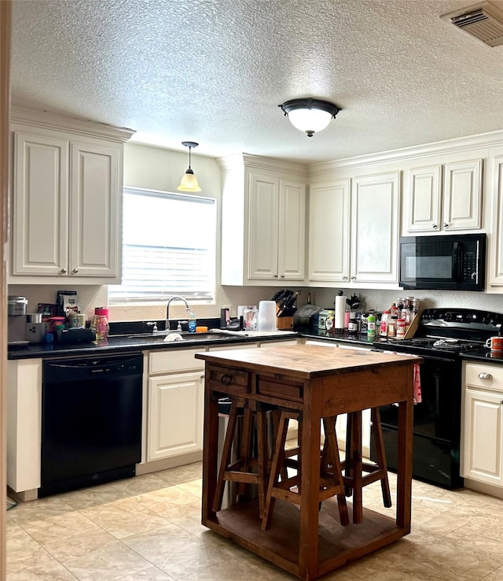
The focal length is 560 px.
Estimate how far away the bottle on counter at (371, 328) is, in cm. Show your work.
Edge pixels: (371, 313), (371, 340)
True span ≈ 21.6 cm
Apparent span = 340 - 313 = 27 px
Distance = focal length × true span / apparent span = 560 × 21.6 / 27 = 448.0 cm
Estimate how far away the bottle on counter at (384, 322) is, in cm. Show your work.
Edge pixels: (386, 310), (382, 336)
True span ≈ 21.6 cm
Apparent span = √((386 - 382)² + (336 - 310)²) = 26 px
Distance = focal length × true span / apparent span = 560 × 21.6 / 26 = 465.2 cm
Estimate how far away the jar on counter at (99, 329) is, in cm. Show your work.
Edge pixels: (100, 315), (100, 341)
True span ≈ 19.0 cm
Apparent span = 341 - 315 = 26 px
Distance = focal length × true span / apparent span = 560 × 19.0 / 26 = 409.2 cm
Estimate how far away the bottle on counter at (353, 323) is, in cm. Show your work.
Edge pixels: (353, 310), (353, 334)
True span ≈ 20.2 cm
Apparent span = 334 - 310 = 24 px
Distance = focal length × true span / apparent span = 560 × 20.2 / 24 = 471.3 cm
